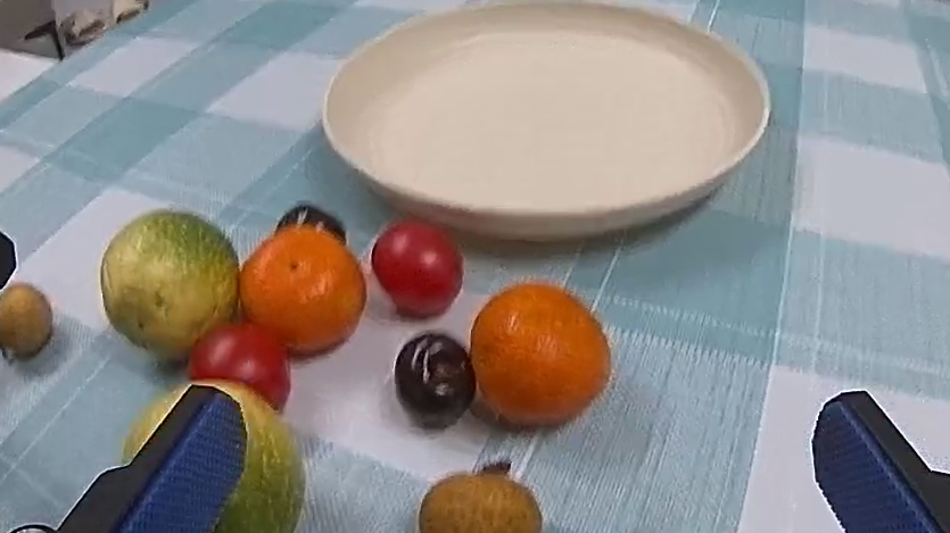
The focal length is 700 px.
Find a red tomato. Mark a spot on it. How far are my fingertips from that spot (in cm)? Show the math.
Where the fingertips would meet: pixel (533, 399), depth ≈ 12.9 cm
Red tomato: pixel (415, 264), depth ≈ 22.9 cm
Forward = object depth − fingertip depth = 22.9 − 12.9 = 10.0 cm
Right of the fingertips ≈ -3.8 cm
Down from the fingertips ≈ -1.7 cm
Distance = √(forward² + right² + down²) = √(10.0² + (-3.8)² + (-1.7)²) = 10.8 cm
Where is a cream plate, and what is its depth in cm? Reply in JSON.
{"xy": [517, 121], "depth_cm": 33.6}
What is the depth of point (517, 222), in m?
0.248
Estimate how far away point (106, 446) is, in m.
0.188
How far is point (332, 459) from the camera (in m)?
0.194
